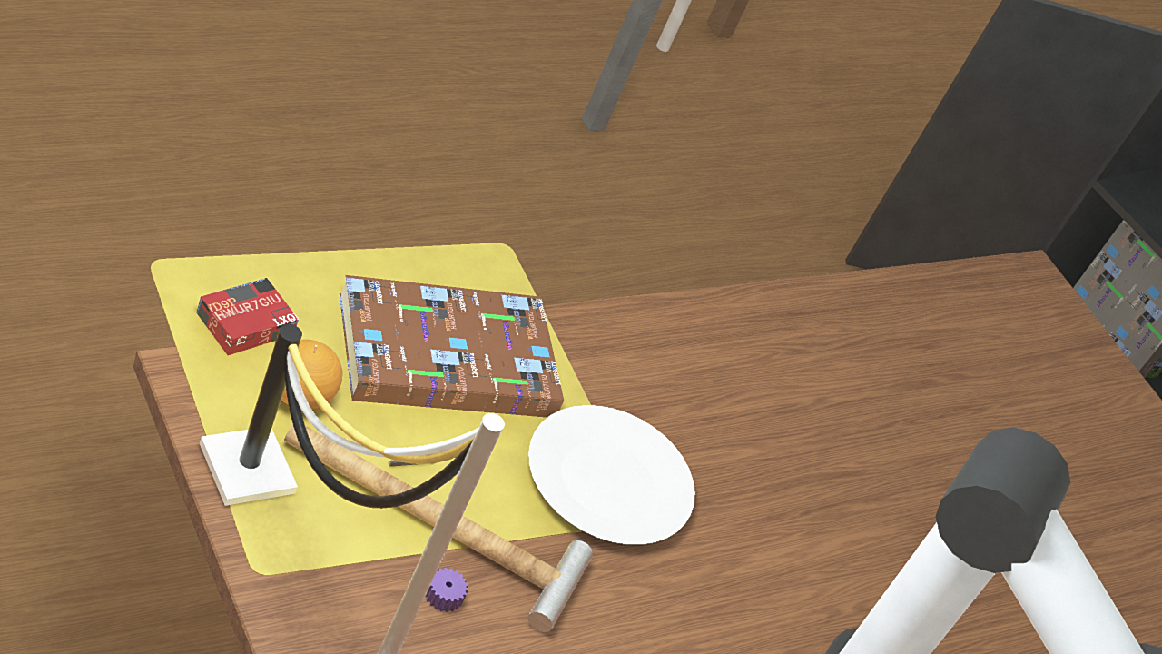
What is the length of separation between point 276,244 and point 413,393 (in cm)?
107.7

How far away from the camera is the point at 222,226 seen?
114.06 inches

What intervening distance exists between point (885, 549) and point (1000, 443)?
53.5 cm

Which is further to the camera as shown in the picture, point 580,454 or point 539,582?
point 580,454

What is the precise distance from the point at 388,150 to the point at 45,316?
2.493 feet

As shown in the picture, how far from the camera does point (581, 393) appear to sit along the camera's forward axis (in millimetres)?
2017

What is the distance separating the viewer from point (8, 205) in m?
2.771

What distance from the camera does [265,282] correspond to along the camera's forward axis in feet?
6.343

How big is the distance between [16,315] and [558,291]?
0.912 meters

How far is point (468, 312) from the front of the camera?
2003 millimetres

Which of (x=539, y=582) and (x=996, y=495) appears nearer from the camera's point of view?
(x=996, y=495)

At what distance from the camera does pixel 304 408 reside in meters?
1.632

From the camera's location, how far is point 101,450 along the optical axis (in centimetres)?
250.5

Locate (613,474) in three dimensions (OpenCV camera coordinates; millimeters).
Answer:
(35, 162, 1940)

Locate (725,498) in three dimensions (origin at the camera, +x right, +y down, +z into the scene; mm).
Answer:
(162, 192, 1980)

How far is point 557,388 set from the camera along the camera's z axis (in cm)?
196.6
